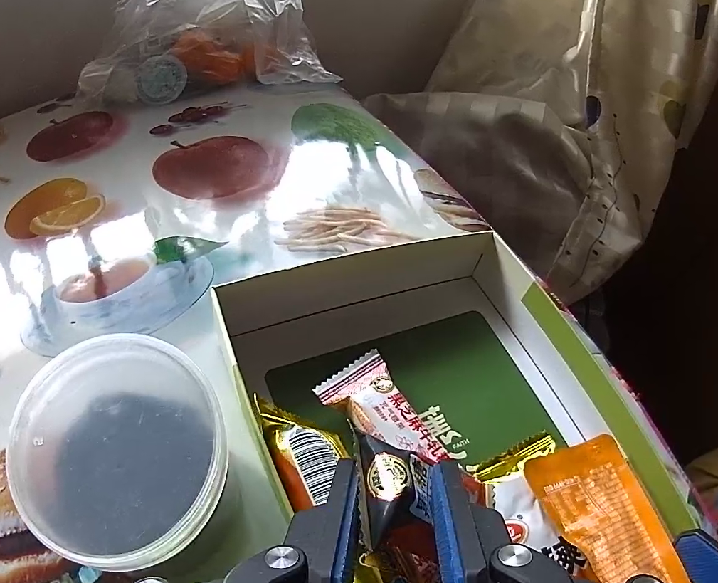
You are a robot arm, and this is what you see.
Operator: the camera and the spot at pixel (190, 305) more than 11 cm apart?
Robot: Yep
Operator: Depth of the spot at pixel (356, 337) from the viewer? Report lengths in centimetres. Just the number.
Robot: 20.5
Operator: Report the depth difference of the spot at pixel (440, 295) with respect to the spot at pixel (215, 354). Report lengths in centimetres. Just the number.
Robot: 4.2
